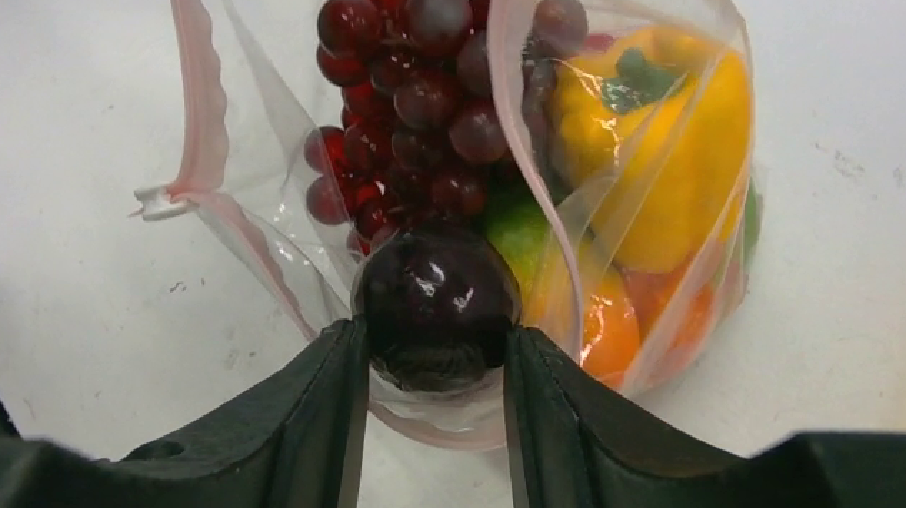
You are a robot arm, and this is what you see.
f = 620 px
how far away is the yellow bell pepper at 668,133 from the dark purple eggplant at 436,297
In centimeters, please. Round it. The actual distance between the dark purple eggplant at 436,297 and the yellow bell pepper at 668,133 is close to 11 cm.
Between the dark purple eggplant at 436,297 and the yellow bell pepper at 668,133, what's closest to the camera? Of the dark purple eggplant at 436,297 and the yellow bell pepper at 668,133, the lower depth value goes to the dark purple eggplant.
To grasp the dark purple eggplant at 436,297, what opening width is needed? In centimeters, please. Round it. The real-world width of the dark purple eggplant at 436,297 is close to 4 cm.
